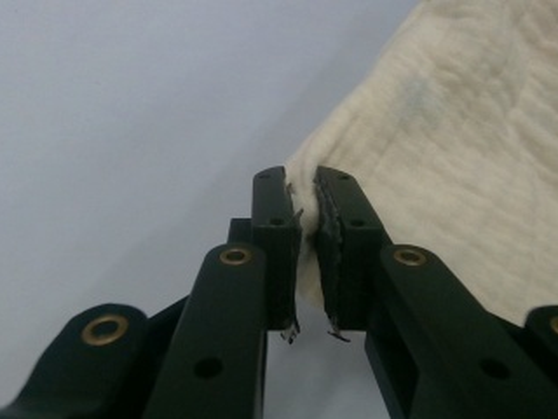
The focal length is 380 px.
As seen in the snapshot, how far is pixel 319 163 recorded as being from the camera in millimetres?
140

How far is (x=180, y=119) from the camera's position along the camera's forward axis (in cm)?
17.1

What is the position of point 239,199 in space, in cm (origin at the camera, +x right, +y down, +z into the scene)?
(-1.6, -0.4, 15.4)

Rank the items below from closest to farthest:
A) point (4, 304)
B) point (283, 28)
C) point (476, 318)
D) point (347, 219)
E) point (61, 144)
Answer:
point (476, 318) < point (347, 219) < point (4, 304) < point (61, 144) < point (283, 28)

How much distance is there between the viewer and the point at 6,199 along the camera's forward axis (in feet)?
0.474

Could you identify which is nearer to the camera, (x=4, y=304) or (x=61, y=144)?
(x=4, y=304)

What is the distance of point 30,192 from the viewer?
0.481 ft

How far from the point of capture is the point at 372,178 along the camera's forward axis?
0.155 meters

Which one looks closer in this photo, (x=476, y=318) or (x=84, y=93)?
(x=476, y=318)

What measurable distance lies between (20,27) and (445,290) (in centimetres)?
23.2

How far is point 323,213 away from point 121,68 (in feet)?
0.461

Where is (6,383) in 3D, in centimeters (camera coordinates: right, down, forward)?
(-8.5, 5.4, 11.5)

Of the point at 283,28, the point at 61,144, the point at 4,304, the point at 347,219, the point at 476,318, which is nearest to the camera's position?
the point at 476,318

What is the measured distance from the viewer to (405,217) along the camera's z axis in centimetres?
15.0

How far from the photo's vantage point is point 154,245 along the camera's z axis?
14.1 cm

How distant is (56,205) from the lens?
145mm

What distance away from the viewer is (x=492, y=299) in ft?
0.442

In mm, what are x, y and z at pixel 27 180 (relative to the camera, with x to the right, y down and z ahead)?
(-101, -12, 149)

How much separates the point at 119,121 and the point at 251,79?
6.7 centimetres

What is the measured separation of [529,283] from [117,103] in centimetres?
18.5

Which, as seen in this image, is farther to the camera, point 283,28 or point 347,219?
point 283,28

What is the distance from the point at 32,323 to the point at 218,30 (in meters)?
0.165

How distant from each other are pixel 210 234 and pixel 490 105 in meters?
0.142
